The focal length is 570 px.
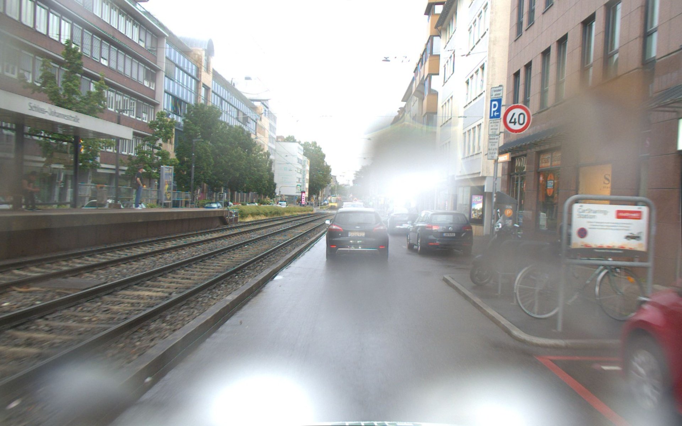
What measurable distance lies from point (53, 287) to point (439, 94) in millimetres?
38286

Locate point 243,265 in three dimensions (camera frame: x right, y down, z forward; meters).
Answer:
(-2.54, 1.31, 14.07)

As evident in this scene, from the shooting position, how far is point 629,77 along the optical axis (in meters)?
13.5

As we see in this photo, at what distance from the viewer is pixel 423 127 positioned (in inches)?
1890

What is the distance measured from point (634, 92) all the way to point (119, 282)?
1174 cm

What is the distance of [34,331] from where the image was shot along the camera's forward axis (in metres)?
7.18

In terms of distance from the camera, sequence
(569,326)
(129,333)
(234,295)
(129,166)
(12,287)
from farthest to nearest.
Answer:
1. (129,166)
2. (12,287)
3. (234,295)
4. (569,326)
5. (129,333)

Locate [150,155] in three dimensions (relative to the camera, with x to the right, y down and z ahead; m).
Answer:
(-19.23, -5.03, 56.26)

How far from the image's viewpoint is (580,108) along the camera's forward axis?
16431 mm

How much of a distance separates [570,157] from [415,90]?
136 ft

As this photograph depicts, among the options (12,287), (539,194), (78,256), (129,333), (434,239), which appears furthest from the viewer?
(539,194)

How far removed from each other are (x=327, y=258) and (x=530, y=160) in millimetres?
9155

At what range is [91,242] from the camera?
18793 mm

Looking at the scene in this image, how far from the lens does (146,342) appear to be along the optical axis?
258 inches

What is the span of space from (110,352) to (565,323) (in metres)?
5.27

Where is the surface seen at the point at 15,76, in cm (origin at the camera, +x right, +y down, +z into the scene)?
(-1955, -750, 3390)

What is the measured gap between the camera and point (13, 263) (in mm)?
12348

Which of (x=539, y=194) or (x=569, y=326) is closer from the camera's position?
(x=569, y=326)

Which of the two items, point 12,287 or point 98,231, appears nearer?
point 12,287

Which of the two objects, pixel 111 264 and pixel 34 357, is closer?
pixel 34 357

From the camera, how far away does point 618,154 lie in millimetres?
13904

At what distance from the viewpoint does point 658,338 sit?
4.26m

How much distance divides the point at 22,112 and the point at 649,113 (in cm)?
1499
